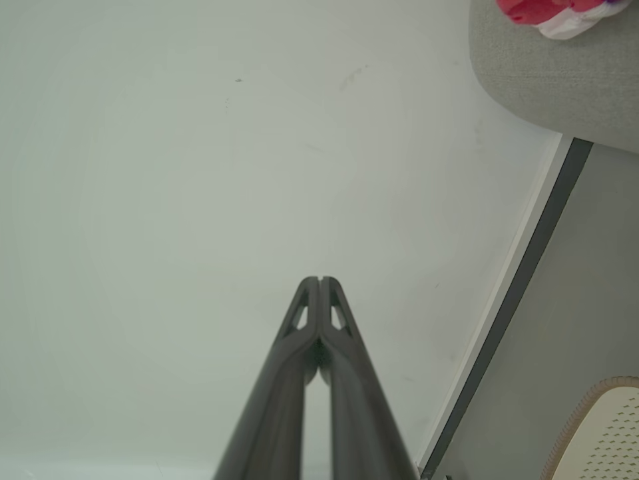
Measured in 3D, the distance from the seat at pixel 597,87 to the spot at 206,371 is 0.804 m.
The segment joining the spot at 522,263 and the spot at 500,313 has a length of 0.128 m.
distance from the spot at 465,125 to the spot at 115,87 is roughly 0.543 m
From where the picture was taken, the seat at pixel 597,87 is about 0.210 m away.
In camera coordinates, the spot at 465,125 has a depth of 0.540 m.
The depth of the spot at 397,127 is 0.535 m.
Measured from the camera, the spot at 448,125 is 0.539 m away.
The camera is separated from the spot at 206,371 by 0.738 m.
